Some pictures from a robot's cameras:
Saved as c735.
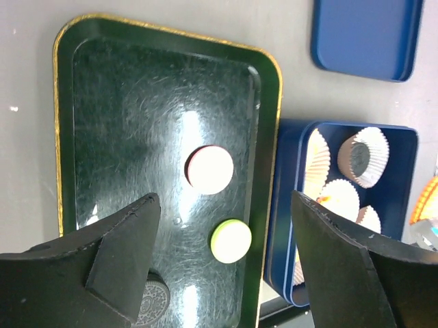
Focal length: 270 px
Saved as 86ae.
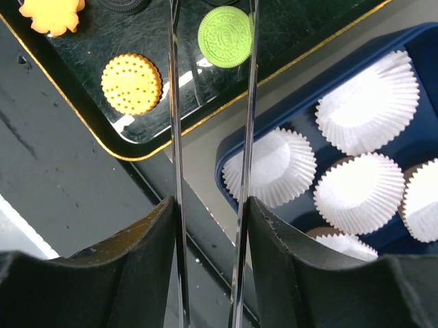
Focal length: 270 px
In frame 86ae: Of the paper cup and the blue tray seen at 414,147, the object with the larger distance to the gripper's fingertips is the blue tray.
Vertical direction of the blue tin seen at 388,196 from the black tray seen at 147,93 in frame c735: down
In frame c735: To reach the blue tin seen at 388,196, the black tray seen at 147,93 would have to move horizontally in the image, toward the right.
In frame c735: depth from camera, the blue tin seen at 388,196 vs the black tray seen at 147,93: farther
